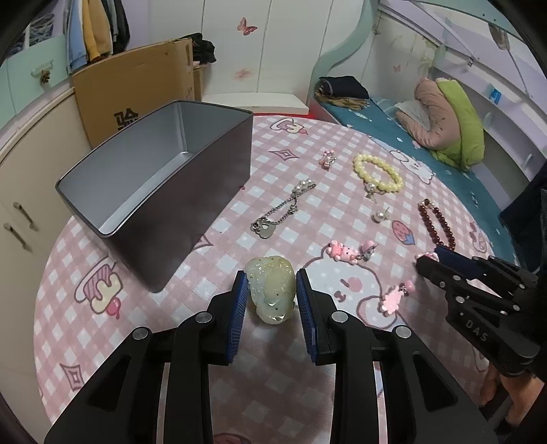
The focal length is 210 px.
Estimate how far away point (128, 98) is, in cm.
51.6
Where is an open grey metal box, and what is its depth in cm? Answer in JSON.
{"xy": [154, 191], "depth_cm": 9.3}
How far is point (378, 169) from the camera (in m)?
0.25
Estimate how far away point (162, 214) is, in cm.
10.7
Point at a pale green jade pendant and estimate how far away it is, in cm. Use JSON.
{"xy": [272, 290], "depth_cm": 11.7}
